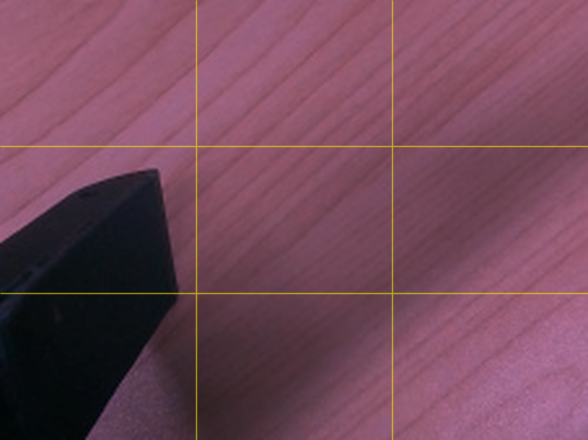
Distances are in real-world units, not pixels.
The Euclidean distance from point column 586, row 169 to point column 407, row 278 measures 4.6 centimetres.
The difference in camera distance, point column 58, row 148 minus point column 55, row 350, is 6.5 centimetres.
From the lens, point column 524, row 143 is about 11.8 centimetres away.
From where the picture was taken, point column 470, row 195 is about 11.6 centimetres away.
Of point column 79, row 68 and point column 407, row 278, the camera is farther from point column 79, row 68.
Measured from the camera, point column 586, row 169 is 11.4 centimetres away.
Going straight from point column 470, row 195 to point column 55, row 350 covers 8.1 centimetres.
